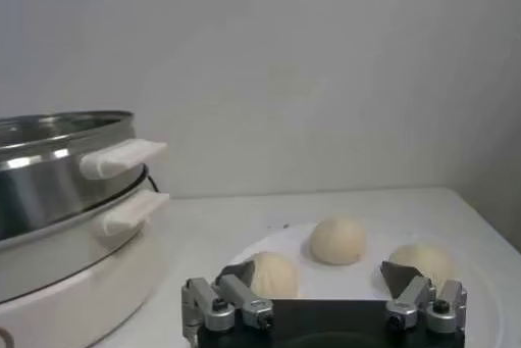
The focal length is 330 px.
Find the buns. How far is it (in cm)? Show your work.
Location: (337, 240)
Edges: (308, 241), (365, 241)
Size in the image = 365 − 308 = 57 px
Physical size ≈ 8.1 cm
Depth = focal length × physical size / size in the image = 330 × 8.1 / 57 = 46.9 cm
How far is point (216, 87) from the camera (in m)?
0.65
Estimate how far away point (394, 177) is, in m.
0.71
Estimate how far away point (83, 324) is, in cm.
32.8
